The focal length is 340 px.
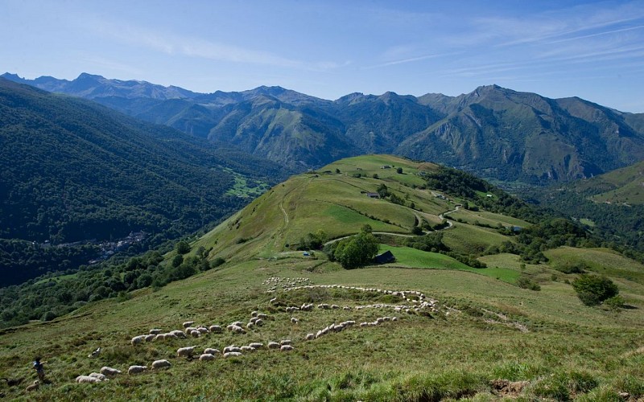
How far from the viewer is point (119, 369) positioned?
18.1m

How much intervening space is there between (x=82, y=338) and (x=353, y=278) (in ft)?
121

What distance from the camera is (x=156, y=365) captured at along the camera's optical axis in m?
18.3

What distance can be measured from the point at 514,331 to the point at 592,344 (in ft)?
20.6

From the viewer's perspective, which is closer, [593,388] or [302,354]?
[593,388]

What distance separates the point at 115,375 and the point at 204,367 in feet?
14.0

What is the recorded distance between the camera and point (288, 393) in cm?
1343

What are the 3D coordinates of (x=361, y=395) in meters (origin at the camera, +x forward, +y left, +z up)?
(11.45, -1.31, -6.55)

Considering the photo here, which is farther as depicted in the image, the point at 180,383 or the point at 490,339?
the point at 490,339

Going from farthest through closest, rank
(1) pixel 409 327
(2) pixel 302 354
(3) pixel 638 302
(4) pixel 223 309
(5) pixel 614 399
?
(3) pixel 638 302, (4) pixel 223 309, (1) pixel 409 327, (2) pixel 302 354, (5) pixel 614 399

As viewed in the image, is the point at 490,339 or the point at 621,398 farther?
the point at 490,339

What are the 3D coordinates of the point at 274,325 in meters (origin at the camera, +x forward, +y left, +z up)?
(26.55, 3.66, -9.67)

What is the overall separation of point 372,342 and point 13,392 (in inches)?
756

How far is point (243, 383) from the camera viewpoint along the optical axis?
1522cm

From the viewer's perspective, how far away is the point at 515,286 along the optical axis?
5966cm

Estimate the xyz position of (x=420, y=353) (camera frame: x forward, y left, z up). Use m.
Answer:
(20.12, -5.82, -9.00)

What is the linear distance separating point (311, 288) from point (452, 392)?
32504mm

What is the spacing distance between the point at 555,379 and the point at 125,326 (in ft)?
112

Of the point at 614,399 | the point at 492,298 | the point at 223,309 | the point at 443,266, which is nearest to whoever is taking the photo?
the point at 614,399

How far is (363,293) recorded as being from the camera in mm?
39062

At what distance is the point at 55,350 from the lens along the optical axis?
21.1 meters

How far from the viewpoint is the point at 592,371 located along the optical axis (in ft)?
38.4

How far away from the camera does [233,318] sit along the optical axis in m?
28.1
